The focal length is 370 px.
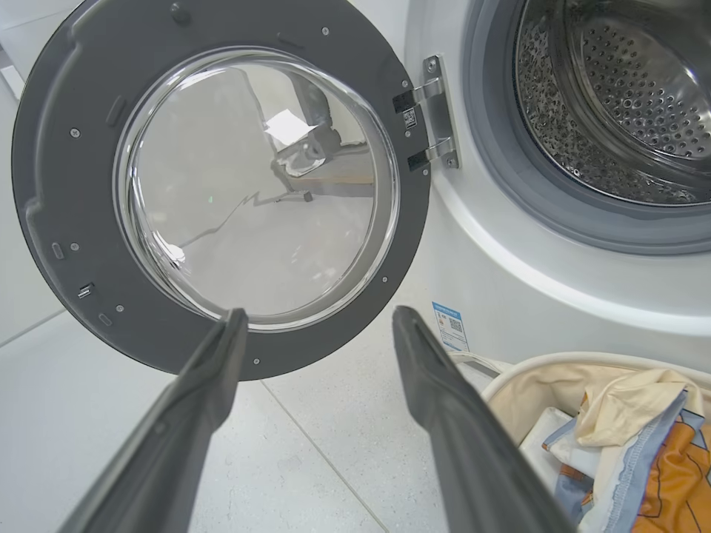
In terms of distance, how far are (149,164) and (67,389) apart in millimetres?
1264

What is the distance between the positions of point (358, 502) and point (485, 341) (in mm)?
366

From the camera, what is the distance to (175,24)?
0.35 metres

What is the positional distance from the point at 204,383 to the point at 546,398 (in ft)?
1.74

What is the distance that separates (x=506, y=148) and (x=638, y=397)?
325mm

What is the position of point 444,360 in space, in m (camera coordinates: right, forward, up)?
(0.021, 0.089, -0.023)

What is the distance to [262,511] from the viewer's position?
62.2cm

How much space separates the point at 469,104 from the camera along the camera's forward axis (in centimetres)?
49.5

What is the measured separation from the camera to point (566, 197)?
19.37 inches

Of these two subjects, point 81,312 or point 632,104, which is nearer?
point 81,312

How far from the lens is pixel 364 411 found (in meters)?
0.77

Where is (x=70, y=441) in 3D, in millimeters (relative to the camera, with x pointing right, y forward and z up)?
(-828, 934, -508)

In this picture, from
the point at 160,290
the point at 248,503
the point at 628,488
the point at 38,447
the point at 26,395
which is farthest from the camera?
the point at 26,395

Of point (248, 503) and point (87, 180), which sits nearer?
point (87, 180)

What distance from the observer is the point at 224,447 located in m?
0.78

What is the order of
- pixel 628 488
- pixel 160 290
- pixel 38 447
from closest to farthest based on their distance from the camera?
pixel 628 488 → pixel 160 290 → pixel 38 447

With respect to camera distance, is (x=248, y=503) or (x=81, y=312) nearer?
(x=81, y=312)

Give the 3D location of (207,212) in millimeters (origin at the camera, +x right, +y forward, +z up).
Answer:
(-172, 411, 62)

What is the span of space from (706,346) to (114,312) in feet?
2.08

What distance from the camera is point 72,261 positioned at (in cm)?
35.3

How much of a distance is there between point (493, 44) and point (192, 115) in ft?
1.16

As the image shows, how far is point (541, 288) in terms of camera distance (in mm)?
529

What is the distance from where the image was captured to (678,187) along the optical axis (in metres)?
0.70
